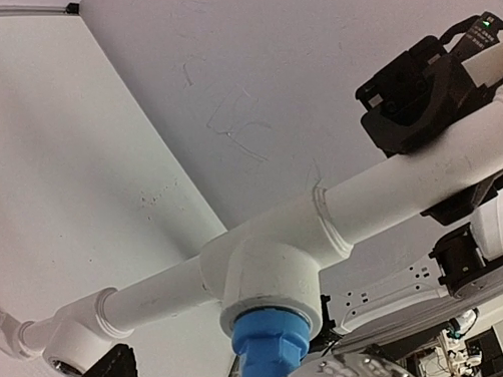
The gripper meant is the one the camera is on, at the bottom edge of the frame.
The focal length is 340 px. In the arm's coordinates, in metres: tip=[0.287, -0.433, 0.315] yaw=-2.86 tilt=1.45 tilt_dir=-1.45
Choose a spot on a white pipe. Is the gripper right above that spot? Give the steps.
White pipe: at (484, 142)
Going straight down, the gripper lands at: (251, 360)
Error right in the picture: about 0.014 m
Error up in the picture: about 0.049 m
Picture right, in the arm's axes = (cos(yaw), sin(yaw)) = (cos(-2.86), sin(-2.86)) = (-0.961, -0.278)
Picture up, in the arm's axes = (-sin(yaw), cos(yaw)) = (0.278, -0.961)
Move = error right * picture right + error up * picture up = 0.014 * (-0.961, -0.278) + 0.049 * (0.278, -0.961) = (0.000, -0.051) m
Target = tip + move = (0.287, -0.433) + (0.000, -0.051) = (0.287, -0.484) m
Distance to move = sqrt(0.000^2 + (-0.051)^2) = 0.051 m
Lined up (within 0.02 m)? 0.051 >= 0.02, so no
